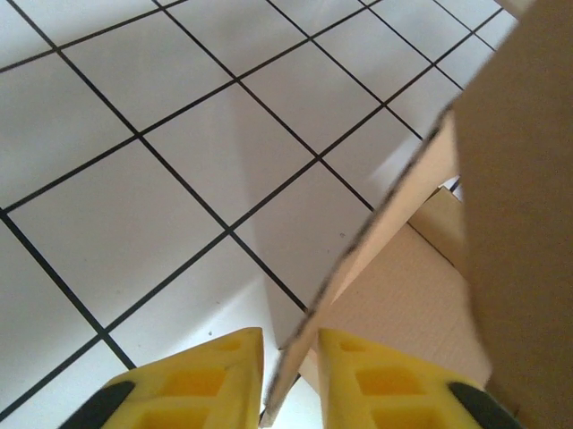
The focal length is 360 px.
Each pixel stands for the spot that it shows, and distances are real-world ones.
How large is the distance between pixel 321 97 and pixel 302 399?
246mm

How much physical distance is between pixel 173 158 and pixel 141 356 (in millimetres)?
137

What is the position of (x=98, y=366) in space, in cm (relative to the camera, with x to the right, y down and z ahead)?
(-10.6, 8.5, 19.9)

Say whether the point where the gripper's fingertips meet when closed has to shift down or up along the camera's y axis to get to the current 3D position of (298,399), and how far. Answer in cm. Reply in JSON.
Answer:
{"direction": "down", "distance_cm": 7.9}

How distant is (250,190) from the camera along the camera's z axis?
10.51 inches

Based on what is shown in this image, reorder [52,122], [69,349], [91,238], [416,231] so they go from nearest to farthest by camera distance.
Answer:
[69,349]
[91,238]
[52,122]
[416,231]

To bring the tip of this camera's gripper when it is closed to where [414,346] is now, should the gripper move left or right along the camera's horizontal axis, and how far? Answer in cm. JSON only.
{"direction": "right", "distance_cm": 9.0}

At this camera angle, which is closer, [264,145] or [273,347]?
[273,347]

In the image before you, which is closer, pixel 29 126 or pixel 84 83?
pixel 29 126

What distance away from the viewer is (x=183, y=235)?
0.241m

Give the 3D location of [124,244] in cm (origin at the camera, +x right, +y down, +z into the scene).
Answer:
(-10.4, 1.8, 22.9)

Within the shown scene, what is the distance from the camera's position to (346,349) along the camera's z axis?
0.253 ft

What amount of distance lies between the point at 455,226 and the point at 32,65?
1.129ft

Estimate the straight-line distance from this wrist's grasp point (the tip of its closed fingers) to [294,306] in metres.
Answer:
0.149

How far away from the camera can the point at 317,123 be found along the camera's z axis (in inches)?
12.18

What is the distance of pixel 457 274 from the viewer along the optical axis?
0.282 metres

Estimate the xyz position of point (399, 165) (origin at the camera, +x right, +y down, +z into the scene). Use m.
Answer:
(0.102, -0.045, 0.313)

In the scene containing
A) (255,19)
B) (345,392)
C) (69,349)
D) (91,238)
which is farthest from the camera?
(255,19)

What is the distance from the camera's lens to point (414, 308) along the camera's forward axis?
0.856 feet

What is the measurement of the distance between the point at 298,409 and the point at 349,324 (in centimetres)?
6.4

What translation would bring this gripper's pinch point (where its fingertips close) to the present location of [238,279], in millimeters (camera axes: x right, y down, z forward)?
(-33, 8, 144)

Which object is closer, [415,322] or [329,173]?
[415,322]

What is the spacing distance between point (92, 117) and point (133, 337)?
0.532 ft

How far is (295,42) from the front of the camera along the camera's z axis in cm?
34.4

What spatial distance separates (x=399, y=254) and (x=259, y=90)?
182 mm

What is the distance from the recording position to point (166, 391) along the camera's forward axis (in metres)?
0.062

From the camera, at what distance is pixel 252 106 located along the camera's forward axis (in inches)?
11.78
